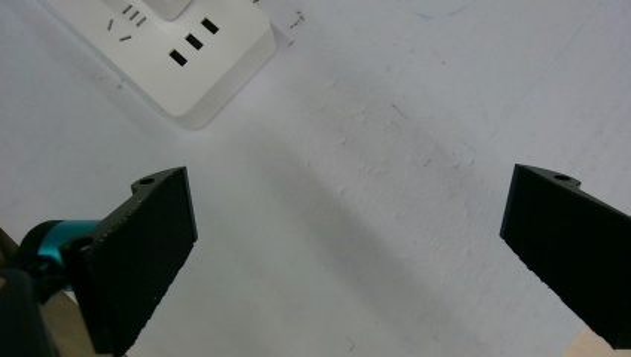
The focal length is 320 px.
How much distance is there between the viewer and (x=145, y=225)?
0.07 metres

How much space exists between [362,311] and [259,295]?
66 millimetres

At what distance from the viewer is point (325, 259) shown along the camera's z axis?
208 millimetres

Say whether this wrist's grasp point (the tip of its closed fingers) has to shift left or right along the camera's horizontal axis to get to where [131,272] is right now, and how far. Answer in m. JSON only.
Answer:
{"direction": "left", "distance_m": 0.048}

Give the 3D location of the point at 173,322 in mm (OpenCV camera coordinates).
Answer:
(-90, 91, 204)

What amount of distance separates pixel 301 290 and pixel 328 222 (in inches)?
1.83

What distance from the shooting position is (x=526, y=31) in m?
0.23

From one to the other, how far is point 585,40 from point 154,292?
0.30 m

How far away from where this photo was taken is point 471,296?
20.5 centimetres

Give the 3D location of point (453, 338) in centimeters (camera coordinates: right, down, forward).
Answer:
(8.7, 10.1, 20.1)

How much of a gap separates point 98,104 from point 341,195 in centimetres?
17.9

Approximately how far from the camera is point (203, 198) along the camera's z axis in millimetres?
214

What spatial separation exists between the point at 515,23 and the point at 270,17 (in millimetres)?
175

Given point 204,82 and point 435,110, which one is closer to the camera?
point 204,82

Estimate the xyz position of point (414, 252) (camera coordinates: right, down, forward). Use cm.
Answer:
(6.4, 4.8, 20.8)

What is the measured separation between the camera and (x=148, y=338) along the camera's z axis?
0.664 ft

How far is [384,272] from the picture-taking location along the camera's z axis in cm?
20.7

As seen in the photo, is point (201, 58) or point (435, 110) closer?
point (201, 58)

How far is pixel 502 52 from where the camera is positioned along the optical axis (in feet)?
0.74

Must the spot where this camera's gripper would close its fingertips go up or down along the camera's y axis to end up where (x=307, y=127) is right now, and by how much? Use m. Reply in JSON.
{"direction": "up", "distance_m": 0.041}

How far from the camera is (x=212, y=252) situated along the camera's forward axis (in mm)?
209

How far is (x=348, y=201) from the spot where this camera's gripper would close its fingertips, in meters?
0.10

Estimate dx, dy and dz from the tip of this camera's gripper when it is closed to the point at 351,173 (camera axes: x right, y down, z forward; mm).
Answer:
(16, -10, 103)

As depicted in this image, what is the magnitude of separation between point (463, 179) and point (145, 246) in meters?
0.20
